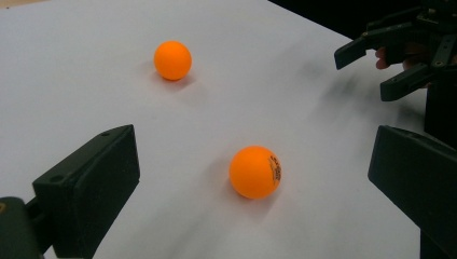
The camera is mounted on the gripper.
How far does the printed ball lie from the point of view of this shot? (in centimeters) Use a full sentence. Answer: The z-distance from the camera to the printed ball is 16.5 centimetres.
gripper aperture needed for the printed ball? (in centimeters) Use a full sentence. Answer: From the image, the width of the printed ball is estimated at 3.8 centimetres.
